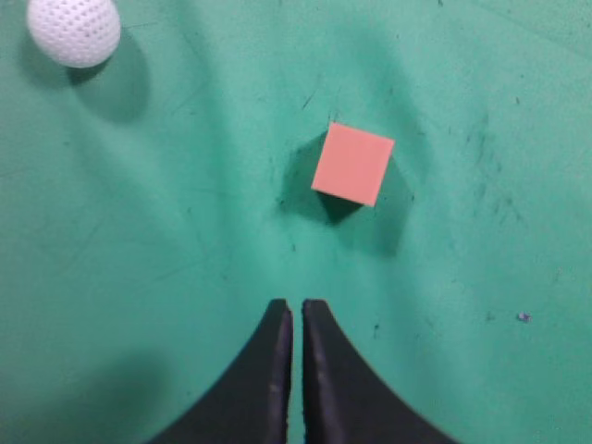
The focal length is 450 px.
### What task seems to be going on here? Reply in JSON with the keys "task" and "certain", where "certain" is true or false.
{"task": "possibly reaching for an object on the green surface to pick it up", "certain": false}

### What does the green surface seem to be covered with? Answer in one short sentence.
It seems to be covered with a smooth sheet of cloth or similar flexible material.

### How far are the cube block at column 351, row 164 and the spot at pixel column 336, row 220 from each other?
1.7 inches

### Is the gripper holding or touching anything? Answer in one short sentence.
No, the gripper doesn't appear to be holding anything.

